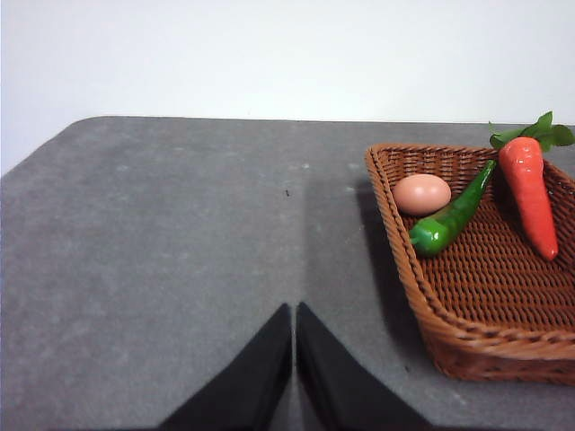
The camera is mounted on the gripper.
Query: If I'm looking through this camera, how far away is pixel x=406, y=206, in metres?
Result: 0.419 m.
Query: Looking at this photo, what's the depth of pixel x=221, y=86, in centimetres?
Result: 71.6 cm.
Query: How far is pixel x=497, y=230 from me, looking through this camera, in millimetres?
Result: 414 mm.
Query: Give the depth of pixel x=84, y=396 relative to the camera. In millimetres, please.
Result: 254 mm.
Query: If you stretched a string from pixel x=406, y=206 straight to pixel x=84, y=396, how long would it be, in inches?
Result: 12.6 in.
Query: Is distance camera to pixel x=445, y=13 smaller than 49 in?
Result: Yep.
